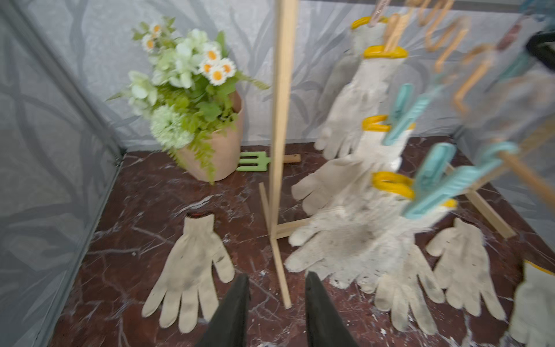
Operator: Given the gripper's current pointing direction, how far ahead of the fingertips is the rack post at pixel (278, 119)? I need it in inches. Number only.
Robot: 5.7
